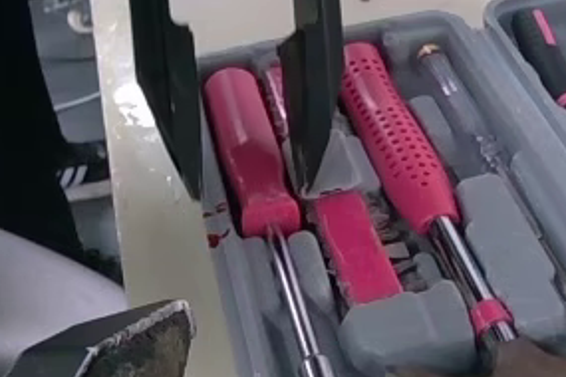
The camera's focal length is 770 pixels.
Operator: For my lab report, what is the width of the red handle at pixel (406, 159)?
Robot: ~2.0cm
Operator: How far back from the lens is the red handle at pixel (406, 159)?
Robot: ~26.1cm
